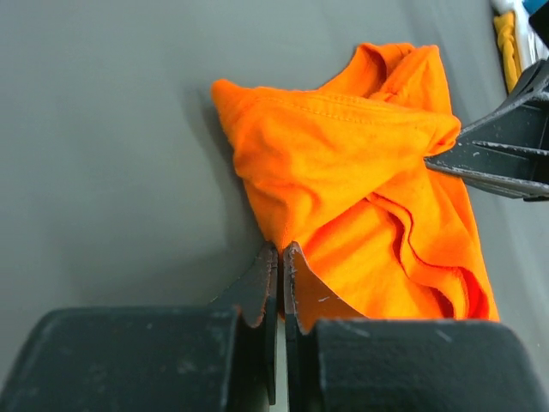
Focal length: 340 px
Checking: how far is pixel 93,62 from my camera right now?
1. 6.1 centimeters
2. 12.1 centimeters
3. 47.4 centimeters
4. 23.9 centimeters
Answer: 2
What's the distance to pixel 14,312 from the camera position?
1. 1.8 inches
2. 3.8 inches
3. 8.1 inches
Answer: 2
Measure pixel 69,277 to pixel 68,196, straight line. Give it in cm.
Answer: 2.6 centimeters
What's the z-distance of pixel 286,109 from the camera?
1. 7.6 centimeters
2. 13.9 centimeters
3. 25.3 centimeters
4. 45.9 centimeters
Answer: 2
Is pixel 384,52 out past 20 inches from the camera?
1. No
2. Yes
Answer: 1
